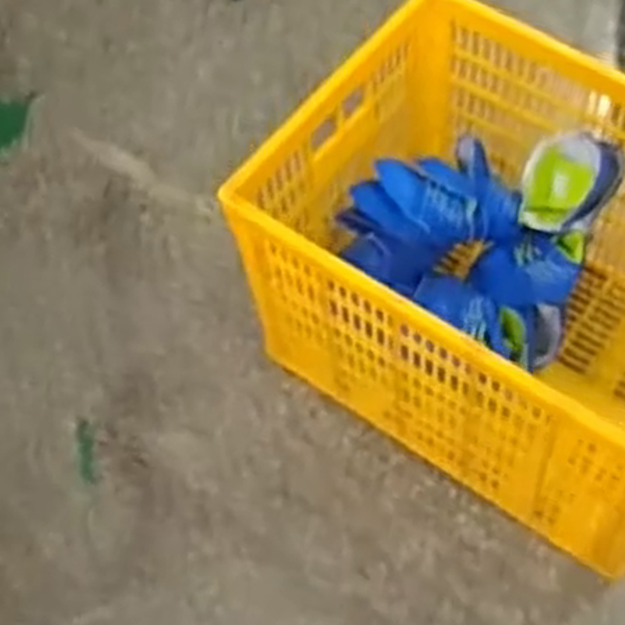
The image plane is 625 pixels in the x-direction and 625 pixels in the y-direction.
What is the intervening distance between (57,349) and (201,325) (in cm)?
22.9

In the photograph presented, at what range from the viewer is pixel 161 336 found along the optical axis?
5.574 feet

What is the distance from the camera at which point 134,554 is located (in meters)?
1.50

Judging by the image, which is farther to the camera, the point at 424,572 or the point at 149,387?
the point at 149,387

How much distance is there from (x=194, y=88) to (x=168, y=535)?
33.74 inches

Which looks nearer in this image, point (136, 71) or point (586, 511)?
point (586, 511)

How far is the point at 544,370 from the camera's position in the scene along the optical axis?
156.4 centimetres

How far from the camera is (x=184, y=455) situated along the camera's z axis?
5.169 feet

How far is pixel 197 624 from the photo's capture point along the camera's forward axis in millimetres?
1439

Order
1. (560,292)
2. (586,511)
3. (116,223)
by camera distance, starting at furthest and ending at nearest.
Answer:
(116,223) → (560,292) → (586,511)

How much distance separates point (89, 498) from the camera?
1.54 meters

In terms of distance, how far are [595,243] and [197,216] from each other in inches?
26.73

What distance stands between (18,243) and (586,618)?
1.11 metres

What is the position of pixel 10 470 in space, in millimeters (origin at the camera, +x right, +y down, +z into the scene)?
(-448, 238, 1593)

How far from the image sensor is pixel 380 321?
1319mm

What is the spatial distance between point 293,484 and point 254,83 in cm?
79.7

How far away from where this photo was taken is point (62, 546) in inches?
59.81

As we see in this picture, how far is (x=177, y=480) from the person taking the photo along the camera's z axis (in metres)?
1.55

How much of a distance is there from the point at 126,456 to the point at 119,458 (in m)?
0.01

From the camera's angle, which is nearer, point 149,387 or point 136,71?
point 149,387

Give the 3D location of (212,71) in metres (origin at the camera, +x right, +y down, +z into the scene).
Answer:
(-0.180, -0.442, 1.968)

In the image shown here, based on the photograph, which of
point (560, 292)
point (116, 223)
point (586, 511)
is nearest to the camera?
point (586, 511)

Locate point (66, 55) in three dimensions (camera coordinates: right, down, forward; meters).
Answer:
(-0.462, -0.486, 2.054)
